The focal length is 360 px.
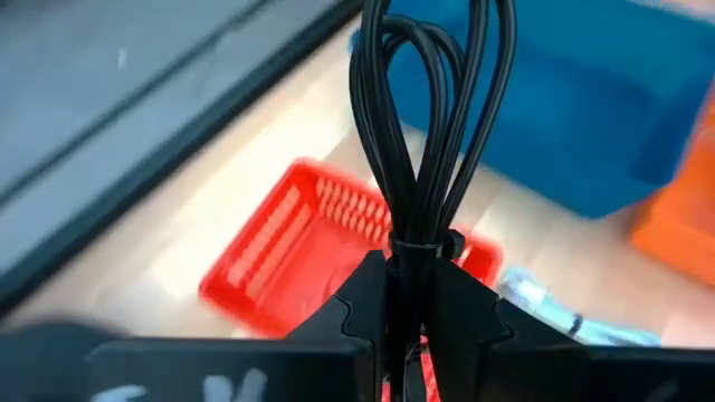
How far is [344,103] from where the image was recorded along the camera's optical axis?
354 millimetres

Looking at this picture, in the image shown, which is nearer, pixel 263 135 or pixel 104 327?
pixel 104 327

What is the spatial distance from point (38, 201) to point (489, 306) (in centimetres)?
165.9

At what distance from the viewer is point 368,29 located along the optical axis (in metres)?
0.083

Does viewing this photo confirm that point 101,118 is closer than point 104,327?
No

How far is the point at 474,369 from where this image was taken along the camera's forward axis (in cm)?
6.3

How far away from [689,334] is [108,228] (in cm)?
43.8

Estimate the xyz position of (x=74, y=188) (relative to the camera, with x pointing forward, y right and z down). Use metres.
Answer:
(1.281, -1.026, -0.060)

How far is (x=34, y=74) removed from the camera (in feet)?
5.159

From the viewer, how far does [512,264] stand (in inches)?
10.64

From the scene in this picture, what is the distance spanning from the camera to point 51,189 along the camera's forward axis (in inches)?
50.41

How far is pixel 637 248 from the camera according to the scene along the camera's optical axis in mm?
272

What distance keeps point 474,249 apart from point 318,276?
11.4 cm

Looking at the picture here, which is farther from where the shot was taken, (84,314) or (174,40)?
(174,40)

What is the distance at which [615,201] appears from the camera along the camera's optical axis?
249mm

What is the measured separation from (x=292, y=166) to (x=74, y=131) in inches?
63.78

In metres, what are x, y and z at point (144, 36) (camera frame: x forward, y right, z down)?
(1.675, -1.012, -0.789)

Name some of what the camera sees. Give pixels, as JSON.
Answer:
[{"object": "black cable", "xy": [430, 112]}]
